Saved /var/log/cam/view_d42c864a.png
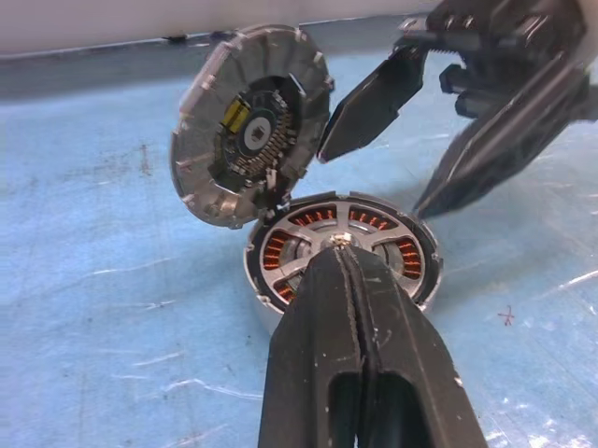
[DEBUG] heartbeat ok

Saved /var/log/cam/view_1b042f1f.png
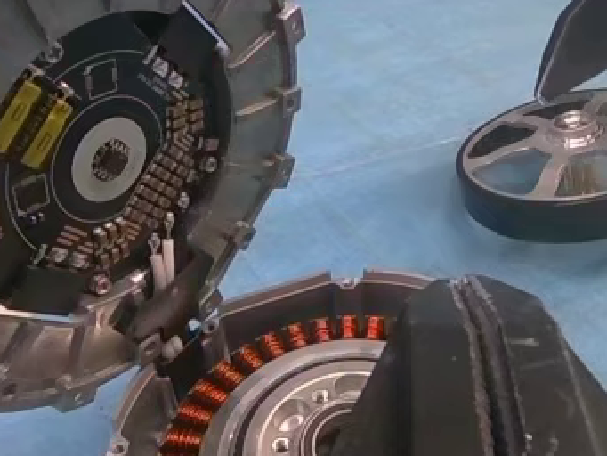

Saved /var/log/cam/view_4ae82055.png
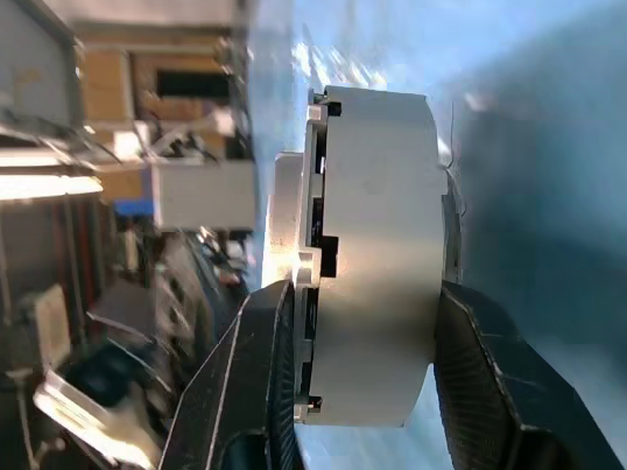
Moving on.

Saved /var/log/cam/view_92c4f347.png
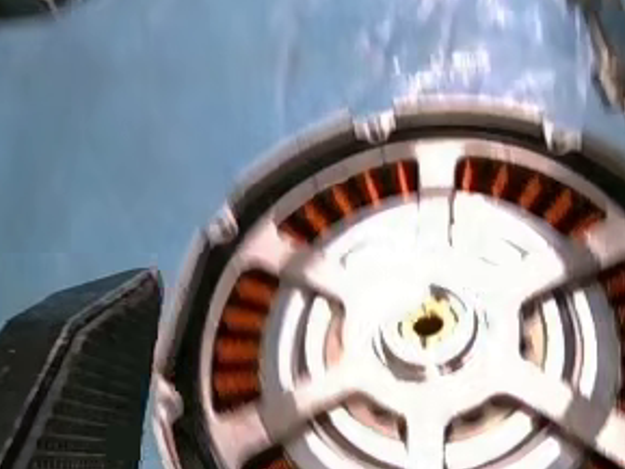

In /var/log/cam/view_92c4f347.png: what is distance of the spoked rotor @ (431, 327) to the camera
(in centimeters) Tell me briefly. About 14.0cm from the camera.
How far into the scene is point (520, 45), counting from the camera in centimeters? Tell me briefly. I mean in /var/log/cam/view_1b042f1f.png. Close to 35.4cm.
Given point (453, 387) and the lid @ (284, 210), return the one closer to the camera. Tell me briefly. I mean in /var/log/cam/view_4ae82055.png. Point (453, 387), it seems.
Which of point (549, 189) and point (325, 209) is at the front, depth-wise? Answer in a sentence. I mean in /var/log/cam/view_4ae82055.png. That's point (325, 209).
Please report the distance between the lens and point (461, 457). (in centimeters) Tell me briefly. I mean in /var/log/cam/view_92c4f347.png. Somewhere near 13.1cm.
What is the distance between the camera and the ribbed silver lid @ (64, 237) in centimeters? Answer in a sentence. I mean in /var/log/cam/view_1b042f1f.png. The depth is 12.5cm.
